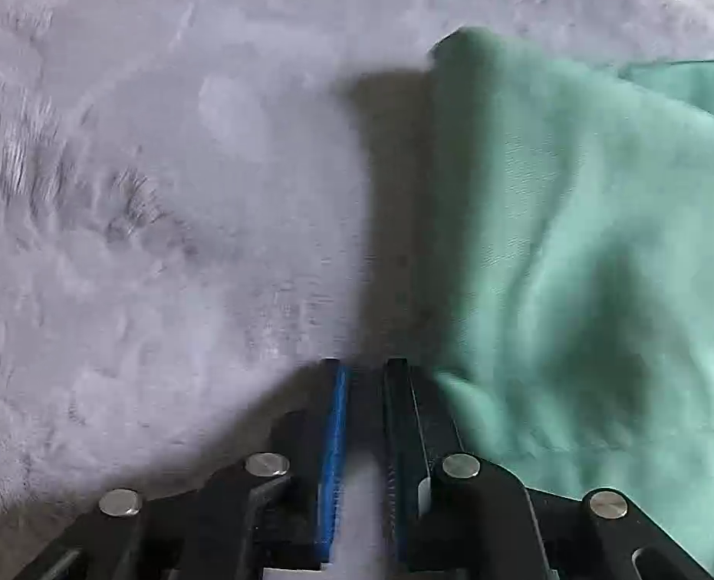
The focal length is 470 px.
If I'm looking through this camera, how far away is the point at (441, 275) in centimeters? Round it.

11

What's the distance between the point at (56, 387) and the point at (301, 202) in centimeters? Round it.

8

Which is more close to camera, the point at (324, 155) or the point at (56, 387)?

point at (56, 387)

Compare the point at (441, 424) with the point at (669, 110): which one is closer to the camera?

point at (441, 424)

How far is the point at (255, 90) from where the picture was taken in centimeters? Round it.

13

How far is the point at (301, 202) from me, looking through this camera in centimeters? Round it.

12

Please give distance of the point at (324, 155) from the point at (255, 90). Give it in centimeters. Round it.

3

